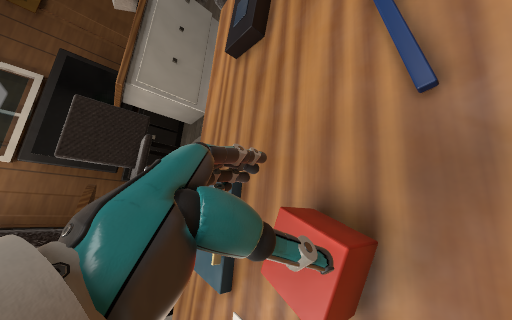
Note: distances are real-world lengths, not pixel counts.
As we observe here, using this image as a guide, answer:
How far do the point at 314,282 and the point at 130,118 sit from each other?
1.821m

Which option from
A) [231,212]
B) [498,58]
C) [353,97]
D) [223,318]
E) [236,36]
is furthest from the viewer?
[236,36]

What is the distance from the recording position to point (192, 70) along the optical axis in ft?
6.069

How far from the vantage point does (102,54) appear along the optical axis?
92.77 inches

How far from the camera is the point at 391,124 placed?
0.533 feet

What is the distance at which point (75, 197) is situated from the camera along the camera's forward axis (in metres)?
2.044

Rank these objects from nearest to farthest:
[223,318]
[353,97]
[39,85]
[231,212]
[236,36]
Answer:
[231,212] < [353,97] < [223,318] < [236,36] < [39,85]

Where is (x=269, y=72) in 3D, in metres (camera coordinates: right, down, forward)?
(0.025, -0.159, 0.329)

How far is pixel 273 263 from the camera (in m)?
0.165

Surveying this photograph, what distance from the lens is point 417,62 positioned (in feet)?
0.487

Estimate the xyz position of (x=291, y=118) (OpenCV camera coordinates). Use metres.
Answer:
(0.051, -0.060, 0.262)

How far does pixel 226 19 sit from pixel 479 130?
26.48 inches

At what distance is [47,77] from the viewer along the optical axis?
200.7 cm

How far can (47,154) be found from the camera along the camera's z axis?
175.1cm

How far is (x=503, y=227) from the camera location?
10.7 centimetres

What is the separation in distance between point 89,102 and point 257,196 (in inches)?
68.08

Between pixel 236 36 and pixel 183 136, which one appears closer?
pixel 236 36

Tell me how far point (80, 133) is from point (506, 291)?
6.172 ft

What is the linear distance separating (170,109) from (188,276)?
209.7 cm

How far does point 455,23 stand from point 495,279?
0.182 metres

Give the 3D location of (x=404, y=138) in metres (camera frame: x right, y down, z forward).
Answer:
(0.126, -0.018, 0.153)

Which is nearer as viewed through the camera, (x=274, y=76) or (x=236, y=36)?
(x=274, y=76)

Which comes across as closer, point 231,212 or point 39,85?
point 231,212
